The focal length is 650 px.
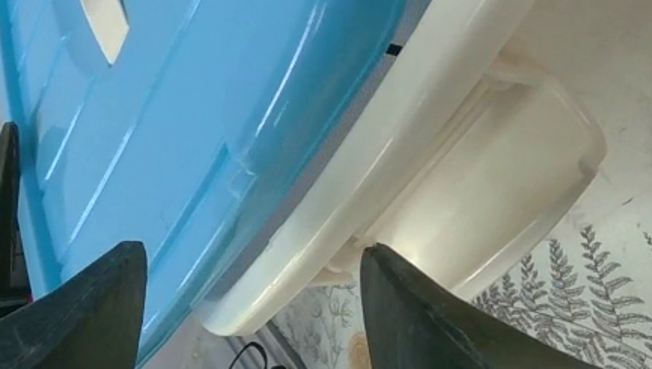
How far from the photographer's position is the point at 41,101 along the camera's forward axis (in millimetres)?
294

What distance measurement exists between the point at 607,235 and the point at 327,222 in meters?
0.183

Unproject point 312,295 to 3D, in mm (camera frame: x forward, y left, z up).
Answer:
(522, 13, -89)

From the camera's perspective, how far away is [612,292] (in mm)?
302

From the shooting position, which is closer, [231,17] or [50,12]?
[231,17]

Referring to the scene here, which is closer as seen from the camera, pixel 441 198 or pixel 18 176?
pixel 441 198

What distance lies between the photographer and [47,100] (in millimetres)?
286

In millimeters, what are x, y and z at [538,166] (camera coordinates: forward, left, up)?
(153, -47, 4)

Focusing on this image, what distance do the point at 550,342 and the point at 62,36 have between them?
10.66 inches

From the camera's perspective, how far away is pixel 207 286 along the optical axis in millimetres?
188

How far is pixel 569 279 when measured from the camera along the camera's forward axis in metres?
0.321

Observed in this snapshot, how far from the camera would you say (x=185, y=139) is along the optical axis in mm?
189

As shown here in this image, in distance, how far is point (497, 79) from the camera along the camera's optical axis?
14.0 cm

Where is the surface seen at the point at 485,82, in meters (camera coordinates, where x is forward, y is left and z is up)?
(0.142, -0.033, 0.022)

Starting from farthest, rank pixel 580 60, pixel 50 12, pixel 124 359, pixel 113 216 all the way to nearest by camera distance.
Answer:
pixel 580 60 → pixel 50 12 → pixel 113 216 → pixel 124 359

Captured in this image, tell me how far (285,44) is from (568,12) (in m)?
0.214

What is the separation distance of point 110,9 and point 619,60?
0.711 feet

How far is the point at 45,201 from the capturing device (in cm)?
28.4

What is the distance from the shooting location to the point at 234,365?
0.649 m

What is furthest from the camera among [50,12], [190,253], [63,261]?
[50,12]

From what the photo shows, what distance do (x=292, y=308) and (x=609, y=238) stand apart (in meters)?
0.303

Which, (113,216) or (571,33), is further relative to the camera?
(571,33)

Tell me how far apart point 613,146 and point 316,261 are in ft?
0.585
